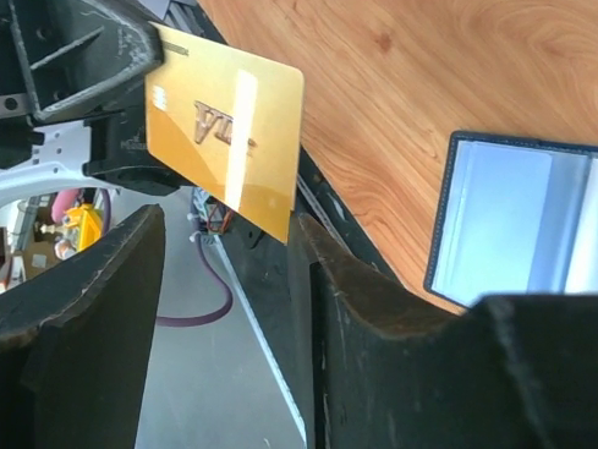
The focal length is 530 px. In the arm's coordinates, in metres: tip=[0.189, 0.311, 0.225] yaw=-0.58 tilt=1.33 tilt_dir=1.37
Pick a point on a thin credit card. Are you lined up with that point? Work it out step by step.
Thin credit card: at (223, 93)
Where the gripper would land if it went straight down: (576, 245)
Gap right in the picture ≈ -0.007 m
Gap up in the picture ≈ 0.041 m
Picture right, in the arm's axes = (cos(yaw), sin(yaw)) = (cos(-0.58), sin(-0.58)) = (0.836, -0.548)
Picture up, in the arm's axes = (-sin(yaw), cos(yaw)) = (0.548, 0.836)
Move = gap right × picture right + gap up × picture up = -0.007 × (0.836, -0.548) + 0.041 × (0.548, 0.836) = (0.017, 0.038) m
Goal = tip + move = (0.189, 0.311) + (0.017, 0.038) = (0.206, 0.349) m
Length of the move = √(0.017² + 0.038²) = 0.042 m
Lined up (within 0.02 m)? 0.042 ≥ 0.02, so no
